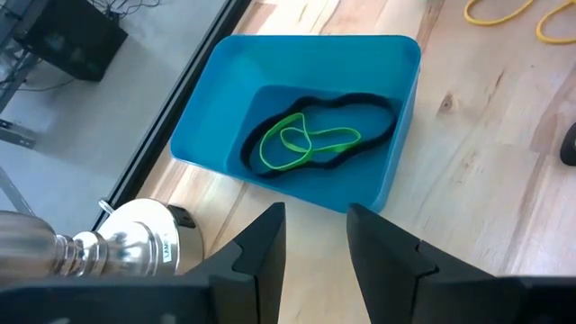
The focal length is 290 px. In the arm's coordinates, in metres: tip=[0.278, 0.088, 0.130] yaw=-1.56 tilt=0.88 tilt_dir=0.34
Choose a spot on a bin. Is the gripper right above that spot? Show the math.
Bin: at (225, 99)
Where the gripper would land: (368, 262)
Error right in the image: about -0.116 m
Error up in the image: about 0.158 m
Image right, in the arm's axes = (cos(yaw), sin(yaw)) = (cos(-1.56), sin(-1.56)) = (0.011, -1.000)
Image up, in the arm's axes = (-sin(yaw), cos(yaw)) = (1.000, 0.011)
Move = error right * image right + error up * image up = -0.116 * (0.011, -1.000) + 0.158 * (1.000, 0.011) = (0.157, 0.118) m
New position = tip + move = (0.278, 0.088) + (0.157, 0.118) = (0.435, 0.206) m
Length of the move = sqrt(0.157^2 + 0.118^2) = 0.196 m
Lined up (within 0.02 m)? 0.196 >= 0.02, so no
